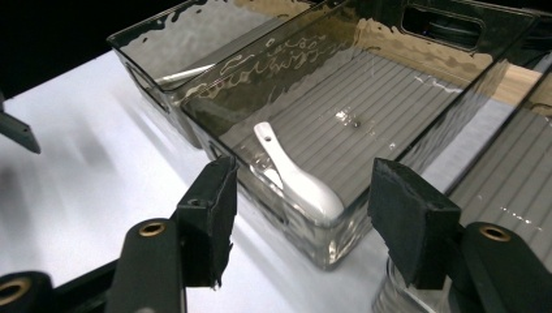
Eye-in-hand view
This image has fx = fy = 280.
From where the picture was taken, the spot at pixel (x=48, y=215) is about 27 cm away.
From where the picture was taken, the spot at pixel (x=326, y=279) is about 19 cm away.
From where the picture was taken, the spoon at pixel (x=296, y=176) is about 23 cm away.
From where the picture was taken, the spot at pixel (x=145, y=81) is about 29 cm away.
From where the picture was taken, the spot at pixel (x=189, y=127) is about 27 cm away.
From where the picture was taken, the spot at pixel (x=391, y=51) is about 34 cm away.
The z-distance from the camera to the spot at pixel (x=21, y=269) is 24 cm.
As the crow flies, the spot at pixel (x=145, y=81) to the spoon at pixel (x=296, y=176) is 19 cm.
